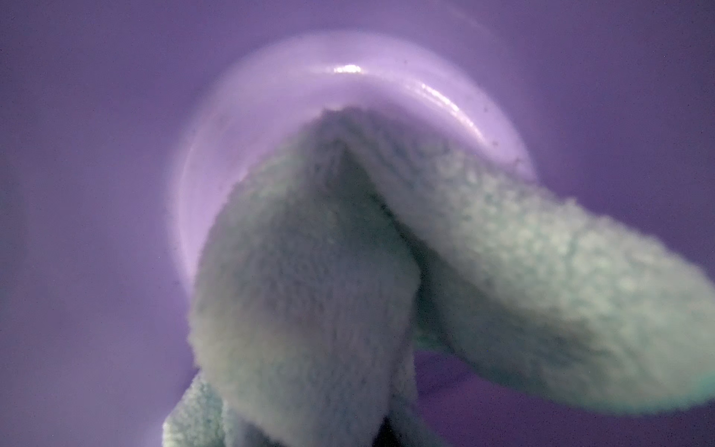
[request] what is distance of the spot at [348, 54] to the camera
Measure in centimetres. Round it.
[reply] 9 centimetres, roughly.
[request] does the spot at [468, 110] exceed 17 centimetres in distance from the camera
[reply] no
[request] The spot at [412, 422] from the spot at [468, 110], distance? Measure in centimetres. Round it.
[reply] roughly 10 centimetres
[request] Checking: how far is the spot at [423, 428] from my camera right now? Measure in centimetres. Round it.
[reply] Roughly 7 centimetres from the viewpoint.
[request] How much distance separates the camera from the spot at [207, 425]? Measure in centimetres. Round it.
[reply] 8 centimetres, roughly.
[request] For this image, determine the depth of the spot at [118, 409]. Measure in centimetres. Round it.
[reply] About 8 centimetres from the camera.
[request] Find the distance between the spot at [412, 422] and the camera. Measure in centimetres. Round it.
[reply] That's 8 centimetres.
